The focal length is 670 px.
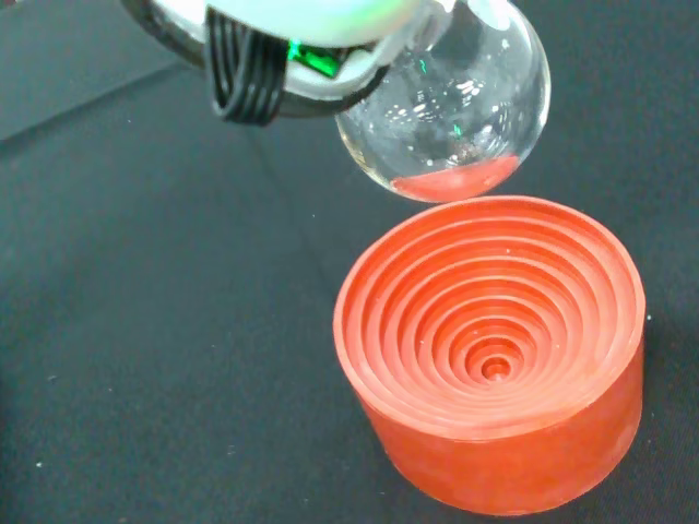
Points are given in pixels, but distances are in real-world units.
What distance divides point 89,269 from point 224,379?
12.6 cm

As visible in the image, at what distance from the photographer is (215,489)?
9.81 inches

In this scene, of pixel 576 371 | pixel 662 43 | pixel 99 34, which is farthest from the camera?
pixel 99 34

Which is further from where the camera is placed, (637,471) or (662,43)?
(662,43)

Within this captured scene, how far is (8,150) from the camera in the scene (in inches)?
19.07

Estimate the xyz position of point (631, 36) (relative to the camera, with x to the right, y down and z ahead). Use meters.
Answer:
(0.158, -0.129, 0.382)

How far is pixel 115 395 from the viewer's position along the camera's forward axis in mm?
295

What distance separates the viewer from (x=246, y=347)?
294 mm

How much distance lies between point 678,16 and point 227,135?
274 mm

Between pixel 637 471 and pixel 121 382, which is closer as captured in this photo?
pixel 637 471

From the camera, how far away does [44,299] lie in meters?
0.354

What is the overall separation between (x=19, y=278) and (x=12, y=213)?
7.0cm

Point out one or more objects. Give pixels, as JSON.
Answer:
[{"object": "red ribbed ring stand", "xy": [496, 350]}, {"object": "small clear round-bottom flask", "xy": [453, 114]}]

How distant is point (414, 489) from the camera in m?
0.230

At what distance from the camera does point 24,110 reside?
524mm

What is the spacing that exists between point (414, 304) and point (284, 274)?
0.100 metres

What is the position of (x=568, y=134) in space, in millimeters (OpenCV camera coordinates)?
(108, -65, 337)

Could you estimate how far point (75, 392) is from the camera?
302 mm
